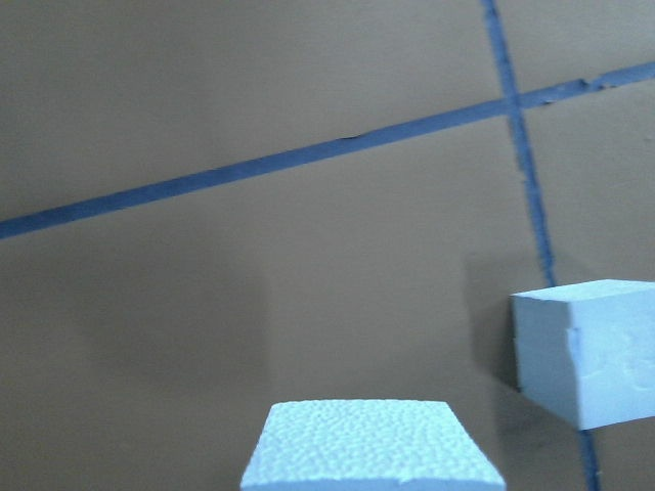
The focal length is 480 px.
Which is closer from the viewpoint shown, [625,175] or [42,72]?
[42,72]

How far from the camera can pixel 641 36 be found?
0.960 feet

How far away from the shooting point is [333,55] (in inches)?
10.97

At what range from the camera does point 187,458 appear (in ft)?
0.887

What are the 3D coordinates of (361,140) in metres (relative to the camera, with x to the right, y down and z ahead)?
(0.020, -0.063, 0.279)

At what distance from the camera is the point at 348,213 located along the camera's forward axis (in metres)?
0.278

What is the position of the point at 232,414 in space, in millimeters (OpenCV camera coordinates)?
(-54, 95, 272)

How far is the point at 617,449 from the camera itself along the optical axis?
0.941 ft

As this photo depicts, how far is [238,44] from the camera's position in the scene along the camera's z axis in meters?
0.275

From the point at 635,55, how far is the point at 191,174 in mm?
279

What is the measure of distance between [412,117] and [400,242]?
7.5cm

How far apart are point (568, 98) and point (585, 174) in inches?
1.86

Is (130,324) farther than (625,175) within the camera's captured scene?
No

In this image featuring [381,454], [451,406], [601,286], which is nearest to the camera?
[381,454]

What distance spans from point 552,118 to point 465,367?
0.159m

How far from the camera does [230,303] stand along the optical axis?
0.273m

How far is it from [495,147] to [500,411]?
0.157 m

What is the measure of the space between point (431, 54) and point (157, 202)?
18.2cm

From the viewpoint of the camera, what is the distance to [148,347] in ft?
0.884

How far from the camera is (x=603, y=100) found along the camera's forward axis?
0.952ft

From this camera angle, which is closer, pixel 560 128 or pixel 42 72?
pixel 42 72

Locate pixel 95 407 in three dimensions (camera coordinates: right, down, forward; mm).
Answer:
(-131, 90, 267)

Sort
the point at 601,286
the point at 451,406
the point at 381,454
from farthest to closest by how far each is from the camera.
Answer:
the point at 451,406, the point at 601,286, the point at 381,454
